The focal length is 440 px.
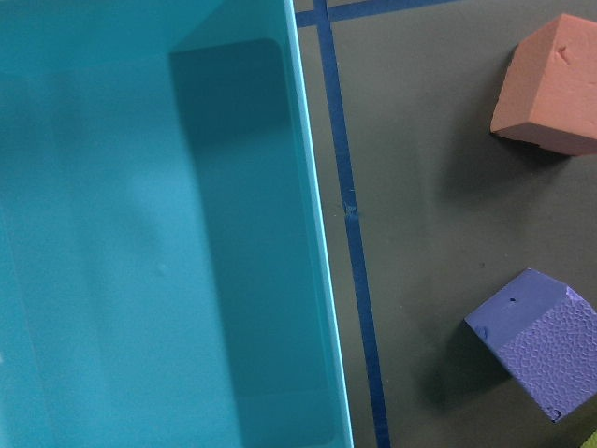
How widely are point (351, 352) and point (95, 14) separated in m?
0.267

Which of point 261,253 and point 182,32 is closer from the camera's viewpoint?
point 182,32

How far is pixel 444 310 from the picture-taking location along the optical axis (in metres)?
0.313

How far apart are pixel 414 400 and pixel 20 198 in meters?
0.324

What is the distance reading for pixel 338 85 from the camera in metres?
0.297

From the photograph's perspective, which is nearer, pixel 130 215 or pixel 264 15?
pixel 264 15

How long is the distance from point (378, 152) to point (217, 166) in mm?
112

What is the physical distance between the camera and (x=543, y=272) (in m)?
0.307

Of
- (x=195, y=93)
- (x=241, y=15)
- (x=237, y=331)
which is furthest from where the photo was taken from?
(x=237, y=331)

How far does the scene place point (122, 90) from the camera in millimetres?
301

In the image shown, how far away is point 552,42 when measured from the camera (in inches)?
9.44

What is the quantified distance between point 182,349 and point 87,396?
84 mm

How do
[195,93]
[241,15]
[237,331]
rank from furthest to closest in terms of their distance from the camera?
[237,331] → [195,93] → [241,15]

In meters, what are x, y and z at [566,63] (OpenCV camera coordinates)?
(0.148, -0.089, 0.239)

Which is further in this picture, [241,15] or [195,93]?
[195,93]

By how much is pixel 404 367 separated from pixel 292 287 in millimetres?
102

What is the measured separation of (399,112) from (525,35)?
0.316 ft

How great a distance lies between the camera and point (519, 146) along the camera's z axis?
0.297 m

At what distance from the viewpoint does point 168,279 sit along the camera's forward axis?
1.039 ft

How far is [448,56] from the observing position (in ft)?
0.958

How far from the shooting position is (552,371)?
0.854ft

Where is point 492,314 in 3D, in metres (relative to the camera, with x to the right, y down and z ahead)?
(0.132, 0.062, 0.295)

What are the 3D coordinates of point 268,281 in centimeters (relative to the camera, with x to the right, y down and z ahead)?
(-2.2, 4.1, 31.5)
